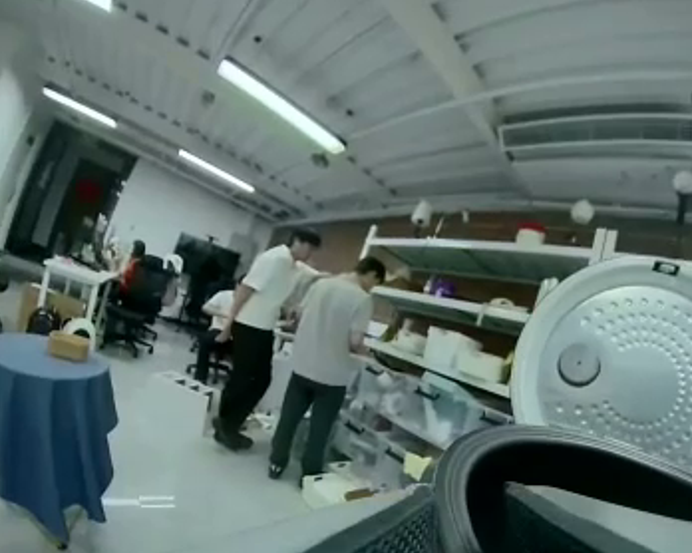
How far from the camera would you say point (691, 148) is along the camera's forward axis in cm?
92.8

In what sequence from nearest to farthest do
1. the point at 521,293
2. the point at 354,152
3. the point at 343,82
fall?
the point at 521,293
the point at 343,82
the point at 354,152

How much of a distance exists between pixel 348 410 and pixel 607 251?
194.5 cm

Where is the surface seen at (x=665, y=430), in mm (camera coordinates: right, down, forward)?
(276, 132, 142)

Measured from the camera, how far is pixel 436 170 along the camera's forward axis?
3076 mm

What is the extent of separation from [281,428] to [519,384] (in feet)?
6.312

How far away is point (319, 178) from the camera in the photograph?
455.7 cm

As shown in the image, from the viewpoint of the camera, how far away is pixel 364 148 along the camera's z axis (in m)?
3.304

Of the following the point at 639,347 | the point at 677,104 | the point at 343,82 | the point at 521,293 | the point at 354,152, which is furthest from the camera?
the point at 354,152

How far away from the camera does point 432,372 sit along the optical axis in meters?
1.575

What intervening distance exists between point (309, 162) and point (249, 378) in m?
2.961

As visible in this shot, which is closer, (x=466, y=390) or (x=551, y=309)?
(x=551, y=309)

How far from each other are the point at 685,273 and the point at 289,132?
3.914 metres

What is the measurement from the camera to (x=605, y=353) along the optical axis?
0.689ft

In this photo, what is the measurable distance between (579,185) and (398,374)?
6.073ft

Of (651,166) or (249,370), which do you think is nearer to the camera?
(651,166)

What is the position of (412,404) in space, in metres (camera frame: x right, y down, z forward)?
(0.364, 0.764, 1.672)

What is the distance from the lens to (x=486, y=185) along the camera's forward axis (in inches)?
111.94

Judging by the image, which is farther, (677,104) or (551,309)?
(677,104)

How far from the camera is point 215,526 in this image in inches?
49.64

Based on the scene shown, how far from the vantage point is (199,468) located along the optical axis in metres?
1.745

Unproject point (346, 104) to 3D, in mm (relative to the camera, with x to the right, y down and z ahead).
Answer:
(-71, -1545, 2730)

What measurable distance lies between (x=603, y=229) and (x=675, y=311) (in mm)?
1461
